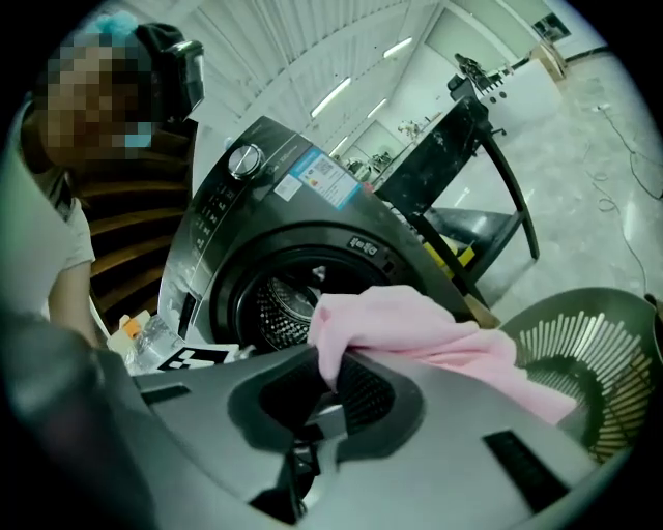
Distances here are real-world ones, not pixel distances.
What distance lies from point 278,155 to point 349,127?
634.2 cm

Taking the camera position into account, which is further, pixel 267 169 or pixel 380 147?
pixel 380 147

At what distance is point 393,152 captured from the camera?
196.98 inches

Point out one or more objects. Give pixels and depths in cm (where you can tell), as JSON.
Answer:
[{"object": "washing machine", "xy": [271, 301], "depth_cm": 74.0}, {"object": "basket", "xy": [596, 363]}]

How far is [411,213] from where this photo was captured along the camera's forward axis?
1.356 ft

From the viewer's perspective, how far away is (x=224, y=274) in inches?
10.42

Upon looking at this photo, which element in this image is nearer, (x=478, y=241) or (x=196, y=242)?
(x=196, y=242)

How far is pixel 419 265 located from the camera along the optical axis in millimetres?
298

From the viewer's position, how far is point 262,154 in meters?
0.225

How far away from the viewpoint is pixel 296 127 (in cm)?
265.8

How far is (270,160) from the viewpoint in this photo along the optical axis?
0.231 metres

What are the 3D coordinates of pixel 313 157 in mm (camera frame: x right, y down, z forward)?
(-35, -188, 238)

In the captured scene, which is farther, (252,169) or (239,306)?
(239,306)

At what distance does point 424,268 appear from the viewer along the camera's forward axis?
301 millimetres

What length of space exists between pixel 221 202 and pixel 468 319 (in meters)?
0.671

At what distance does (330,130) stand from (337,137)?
2.166 ft

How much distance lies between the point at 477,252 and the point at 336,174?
69.5 cm

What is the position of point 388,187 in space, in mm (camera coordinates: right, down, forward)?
(153, -216, 391)
